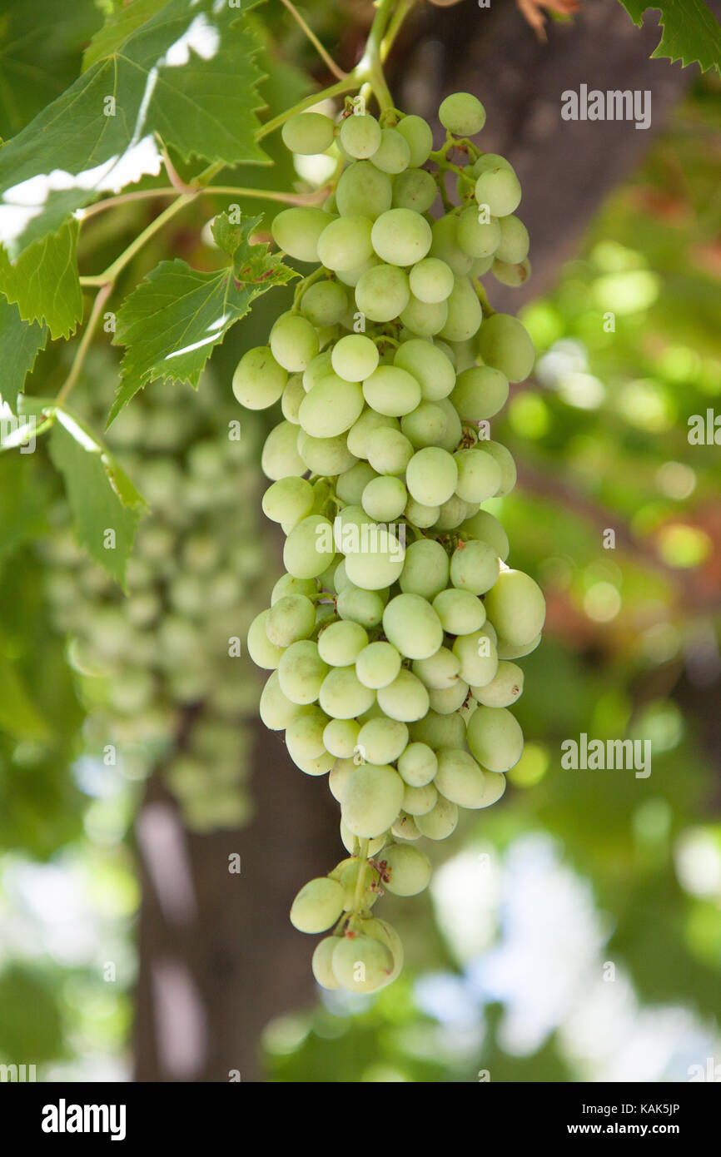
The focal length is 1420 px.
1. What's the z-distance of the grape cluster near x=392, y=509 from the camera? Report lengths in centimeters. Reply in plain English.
The camera sees the grape cluster near x=392, y=509 at a depth of 37.3 cm.
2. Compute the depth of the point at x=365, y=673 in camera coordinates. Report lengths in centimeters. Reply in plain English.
From where the picture was taken, the point at x=365, y=673 is about 36.3 cm away.
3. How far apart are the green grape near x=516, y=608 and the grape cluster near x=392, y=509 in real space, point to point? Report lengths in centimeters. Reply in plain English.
The straight-line distance between the green grape near x=516, y=608 and the grape cluster near x=392, y=509 is 4.3 cm.
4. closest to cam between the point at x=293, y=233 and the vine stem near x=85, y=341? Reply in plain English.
Of the vine stem near x=85, y=341 and the point at x=293, y=233, the one nearer the lens is the point at x=293, y=233.
